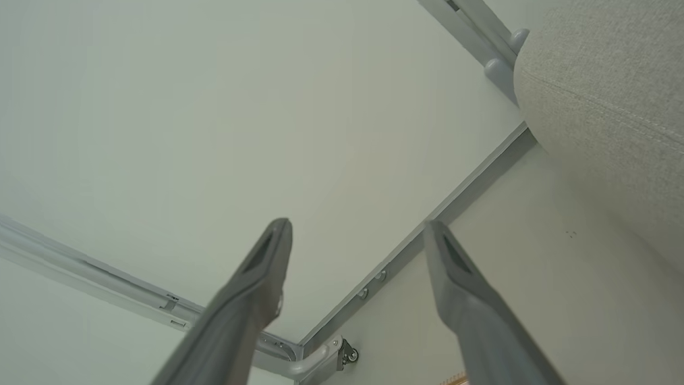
**Question:** Can you tell if the spot at pixel <622, 303> is closer to the camera than the spot at pixel <99, 82>? Answer yes or no.
**Answer:** Yes.

**Question:** Which of the spot at pixel <156, 38> and the spot at pixel <279, 175> is the camera farther from?
**Answer:** The spot at pixel <279, 175>.

**Question:** When you look at this photo, can you tell me which of the two, the spot at pixel <185, 212> or the spot at pixel <80, 88>, is positioned farther away from the camera that took it?
**Answer:** The spot at pixel <185, 212>.

